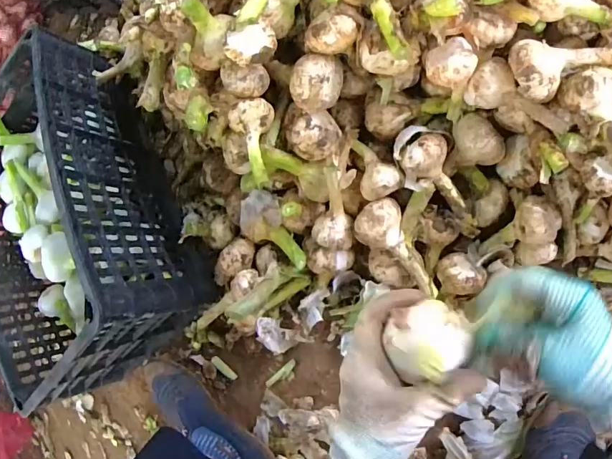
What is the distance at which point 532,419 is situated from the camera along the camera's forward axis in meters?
0.44

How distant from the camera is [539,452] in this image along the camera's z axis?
406 millimetres

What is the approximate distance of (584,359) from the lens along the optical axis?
21.3cm

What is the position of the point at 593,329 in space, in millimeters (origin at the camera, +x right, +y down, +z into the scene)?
(168, 63, 219)

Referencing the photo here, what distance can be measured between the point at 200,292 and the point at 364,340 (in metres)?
0.36

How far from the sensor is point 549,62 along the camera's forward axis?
1.060ft

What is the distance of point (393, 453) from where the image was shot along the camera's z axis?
0.850 feet

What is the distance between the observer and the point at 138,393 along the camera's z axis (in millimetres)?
676

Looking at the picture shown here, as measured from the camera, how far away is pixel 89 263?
1.386 ft

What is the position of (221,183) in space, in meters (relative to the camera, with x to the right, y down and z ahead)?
(-0.109, -0.056, 0.552)

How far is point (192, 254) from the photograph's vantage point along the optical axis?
596 mm

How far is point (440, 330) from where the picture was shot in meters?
0.27

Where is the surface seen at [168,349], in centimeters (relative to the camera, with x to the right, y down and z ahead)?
(-21.7, 17.3, 63.0)

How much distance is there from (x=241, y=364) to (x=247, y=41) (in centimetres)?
41.7

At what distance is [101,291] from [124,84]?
1.253ft
